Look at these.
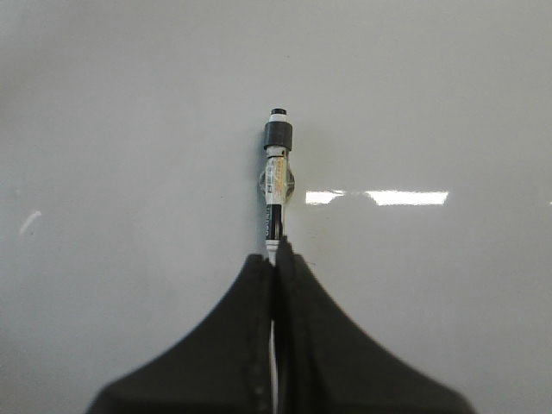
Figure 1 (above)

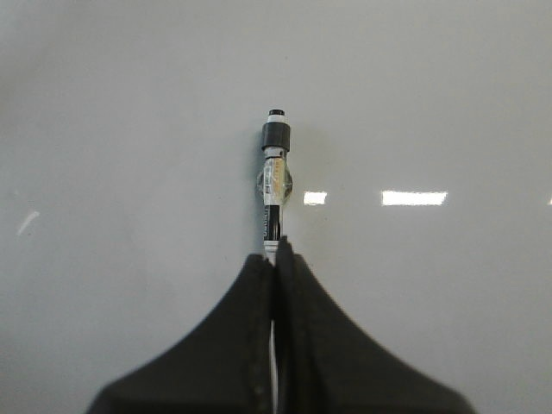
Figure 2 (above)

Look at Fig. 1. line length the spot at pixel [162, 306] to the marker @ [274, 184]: 13.8 centimetres.
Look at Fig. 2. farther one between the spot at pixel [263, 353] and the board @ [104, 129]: The board @ [104, 129].
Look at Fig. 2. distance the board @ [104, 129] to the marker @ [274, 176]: 15.6 centimetres.
